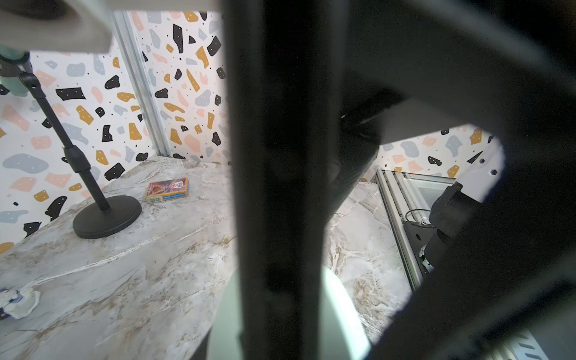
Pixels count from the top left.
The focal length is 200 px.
closer to camera (the small card box at <167, 190> vs the case at <343, 311>): the case
closer to camera (the spot at <413, 187> vs the spot at <52, 120>): the spot at <52, 120>
closer to camera (the spot at <464, 206> vs the spot at <79, 244>): the spot at <464, 206>
closer to camera (the spot at <113, 265> vs the spot at <422, 223>): the spot at <113, 265>
the case at <343, 311> distance from the small card box at <167, 190>: 51.1 centimetres
